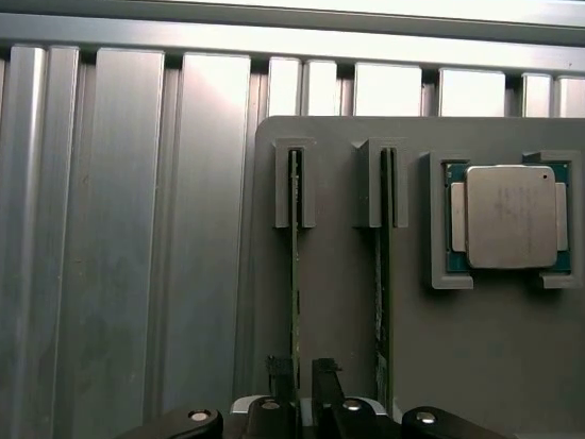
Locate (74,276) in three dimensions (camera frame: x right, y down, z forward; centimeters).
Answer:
(-9.9, 2.6, 18.7)

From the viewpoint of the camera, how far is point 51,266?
0.612 feet

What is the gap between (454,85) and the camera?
0.20 meters

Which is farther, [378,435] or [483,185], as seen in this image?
[483,185]

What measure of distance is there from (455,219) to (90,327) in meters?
0.17

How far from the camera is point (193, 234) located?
0.19m

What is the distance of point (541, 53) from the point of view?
0.650 feet

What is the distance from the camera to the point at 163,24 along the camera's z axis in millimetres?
190

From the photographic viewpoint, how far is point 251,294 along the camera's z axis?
189mm

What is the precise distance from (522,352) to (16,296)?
0.748 ft

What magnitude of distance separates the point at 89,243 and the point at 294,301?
0.10 metres

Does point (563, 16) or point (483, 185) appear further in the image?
point (563, 16)

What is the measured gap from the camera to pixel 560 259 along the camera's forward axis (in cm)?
17.7

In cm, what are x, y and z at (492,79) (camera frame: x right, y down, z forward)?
(9.4, -6.6, 19.6)

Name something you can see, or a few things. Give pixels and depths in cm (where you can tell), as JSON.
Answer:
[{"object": "ram", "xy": [296, 269]}, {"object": "grey holder", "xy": [347, 322], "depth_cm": 18.3}, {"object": "ribbed aluminium table", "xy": [102, 269], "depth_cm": 18.7}, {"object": "square silver processor", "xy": [512, 216], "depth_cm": 17.3}]

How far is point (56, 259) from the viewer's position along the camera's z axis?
0.19 metres

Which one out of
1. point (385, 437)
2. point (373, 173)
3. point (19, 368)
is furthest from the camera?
point (19, 368)

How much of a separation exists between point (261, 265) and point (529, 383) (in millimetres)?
129
